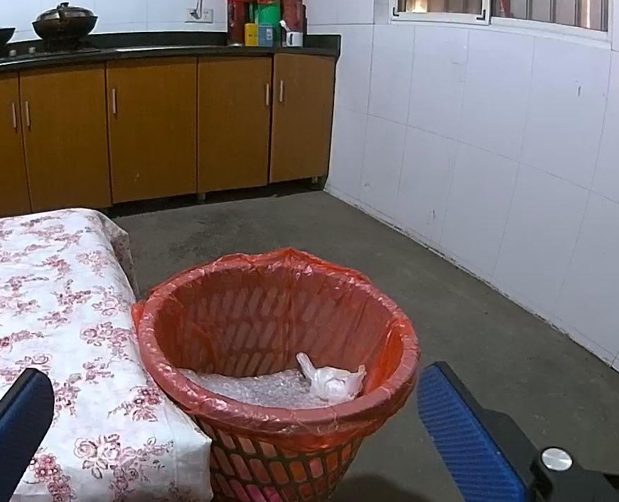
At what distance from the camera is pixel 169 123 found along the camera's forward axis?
1.82 meters

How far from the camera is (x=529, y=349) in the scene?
1.25 m

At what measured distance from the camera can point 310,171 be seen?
7.698 ft

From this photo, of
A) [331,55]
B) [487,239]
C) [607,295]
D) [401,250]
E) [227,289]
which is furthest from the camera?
[331,55]

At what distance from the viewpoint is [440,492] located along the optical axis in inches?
30.57

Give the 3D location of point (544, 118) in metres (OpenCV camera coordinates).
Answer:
(0.822, -0.437, 1.298)

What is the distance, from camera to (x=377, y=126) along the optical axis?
2.02 meters

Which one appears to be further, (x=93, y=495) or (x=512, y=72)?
(x=512, y=72)

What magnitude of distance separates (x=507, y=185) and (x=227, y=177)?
1.29 meters

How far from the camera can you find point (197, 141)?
1.93 meters

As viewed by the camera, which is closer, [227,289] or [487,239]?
[227,289]

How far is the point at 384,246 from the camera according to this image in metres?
1.85

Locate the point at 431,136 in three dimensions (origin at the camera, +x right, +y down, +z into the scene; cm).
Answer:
(52.1, -47.2, 175.4)

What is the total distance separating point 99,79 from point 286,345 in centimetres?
156.0

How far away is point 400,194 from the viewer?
197.5 centimetres

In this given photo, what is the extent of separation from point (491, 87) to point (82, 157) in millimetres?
1681

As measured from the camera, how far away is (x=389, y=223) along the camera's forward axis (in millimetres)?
2065

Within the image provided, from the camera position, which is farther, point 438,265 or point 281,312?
point 438,265

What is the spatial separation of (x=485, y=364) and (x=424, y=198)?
87.3 cm

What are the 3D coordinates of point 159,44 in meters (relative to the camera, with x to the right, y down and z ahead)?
(-0.790, -1.147, 2.117)

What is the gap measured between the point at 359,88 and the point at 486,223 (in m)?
0.94

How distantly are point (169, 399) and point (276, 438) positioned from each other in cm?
9.2

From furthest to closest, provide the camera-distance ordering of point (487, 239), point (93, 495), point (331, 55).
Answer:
point (331, 55) > point (487, 239) > point (93, 495)
